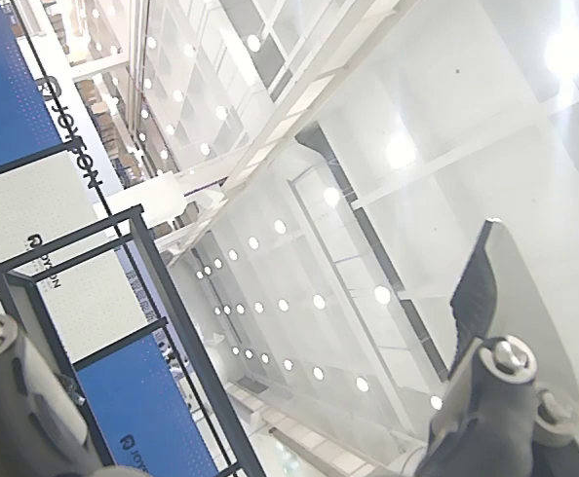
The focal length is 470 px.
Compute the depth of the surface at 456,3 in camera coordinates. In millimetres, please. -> 5065 millimetres.
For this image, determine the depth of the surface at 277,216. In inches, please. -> 280.8 inches.
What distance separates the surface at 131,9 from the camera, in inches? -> 228.1 inches.
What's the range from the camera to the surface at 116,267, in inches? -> 122.2 inches.
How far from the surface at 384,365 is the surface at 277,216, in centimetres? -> 259.6 centimetres.
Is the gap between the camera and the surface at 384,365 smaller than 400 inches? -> Yep.
